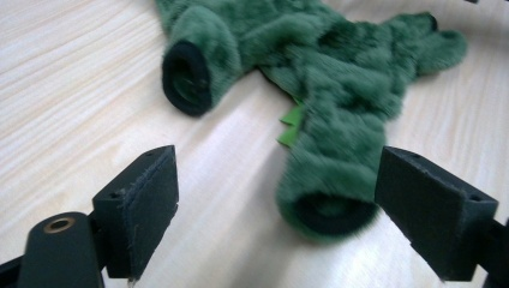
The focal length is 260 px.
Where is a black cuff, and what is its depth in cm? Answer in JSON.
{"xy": [186, 76], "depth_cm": 16.9}
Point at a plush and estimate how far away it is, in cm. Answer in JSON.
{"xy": [343, 64], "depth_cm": 18.1}
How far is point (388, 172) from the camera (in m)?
0.08
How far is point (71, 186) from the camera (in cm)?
14.9
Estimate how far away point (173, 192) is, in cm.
8.8
